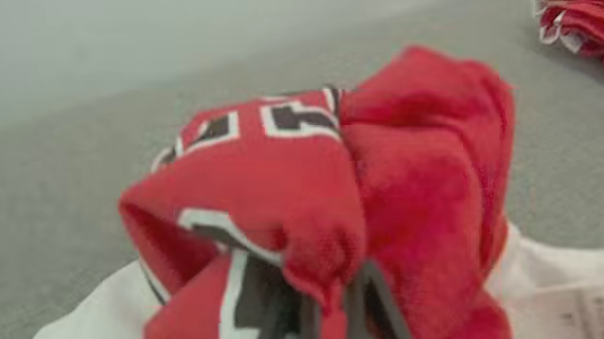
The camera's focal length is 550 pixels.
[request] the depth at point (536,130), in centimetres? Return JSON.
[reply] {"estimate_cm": 32.2}
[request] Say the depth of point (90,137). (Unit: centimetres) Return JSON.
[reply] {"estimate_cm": 31.4}
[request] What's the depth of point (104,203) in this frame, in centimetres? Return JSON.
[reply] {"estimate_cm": 26.3}
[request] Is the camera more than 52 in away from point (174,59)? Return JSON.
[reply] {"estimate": false}
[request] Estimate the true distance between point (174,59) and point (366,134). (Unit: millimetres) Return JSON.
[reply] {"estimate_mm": 566}
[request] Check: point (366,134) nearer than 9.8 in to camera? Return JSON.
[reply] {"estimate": true}
